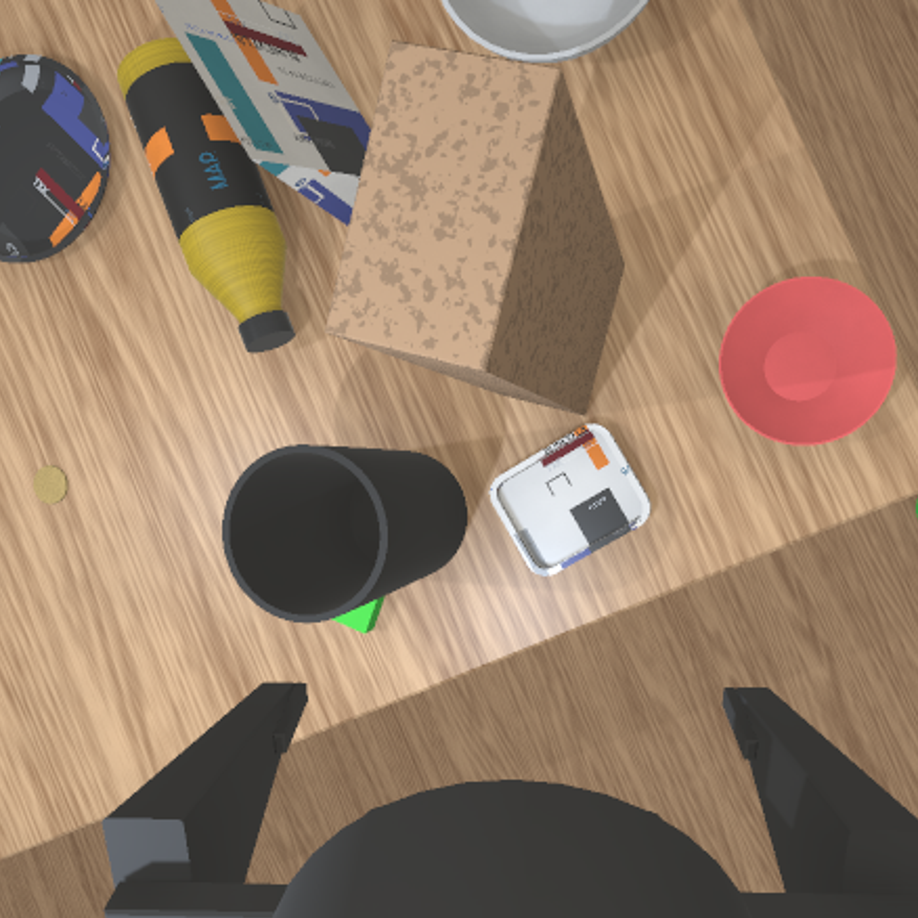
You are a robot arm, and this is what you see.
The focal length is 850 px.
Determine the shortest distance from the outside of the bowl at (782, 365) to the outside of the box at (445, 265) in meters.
0.063
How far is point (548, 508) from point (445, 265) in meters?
0.259
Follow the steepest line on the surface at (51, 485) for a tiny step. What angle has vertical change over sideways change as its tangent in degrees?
0
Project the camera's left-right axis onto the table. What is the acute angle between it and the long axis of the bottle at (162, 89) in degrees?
68
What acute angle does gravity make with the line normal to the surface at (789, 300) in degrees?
44
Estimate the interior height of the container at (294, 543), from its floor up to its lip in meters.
0.139
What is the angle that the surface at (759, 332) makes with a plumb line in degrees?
48
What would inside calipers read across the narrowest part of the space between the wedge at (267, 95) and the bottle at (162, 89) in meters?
0.009
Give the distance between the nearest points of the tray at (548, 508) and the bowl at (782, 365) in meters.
0.063
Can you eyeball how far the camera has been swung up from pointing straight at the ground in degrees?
15
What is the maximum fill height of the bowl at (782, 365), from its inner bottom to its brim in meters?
0.023
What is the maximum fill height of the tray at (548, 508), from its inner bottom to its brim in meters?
0.009
